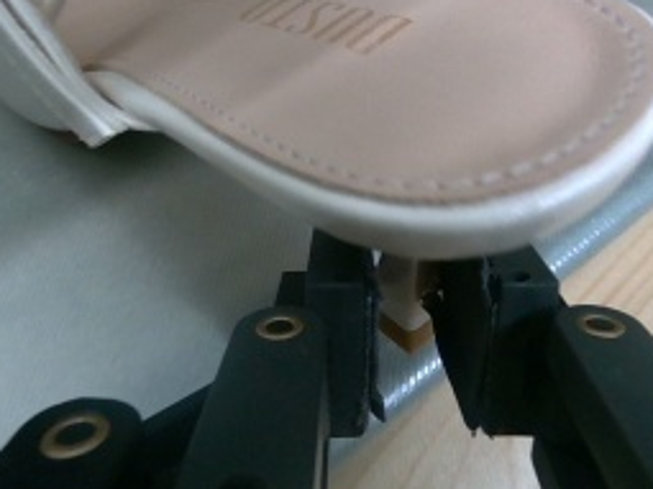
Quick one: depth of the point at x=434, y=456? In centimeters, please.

12.8 cm

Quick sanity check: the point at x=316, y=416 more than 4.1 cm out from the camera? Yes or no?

yes

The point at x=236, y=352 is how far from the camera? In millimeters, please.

74 mm

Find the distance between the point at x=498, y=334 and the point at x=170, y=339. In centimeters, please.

7.0 cm

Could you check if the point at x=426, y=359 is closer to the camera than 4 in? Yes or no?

no

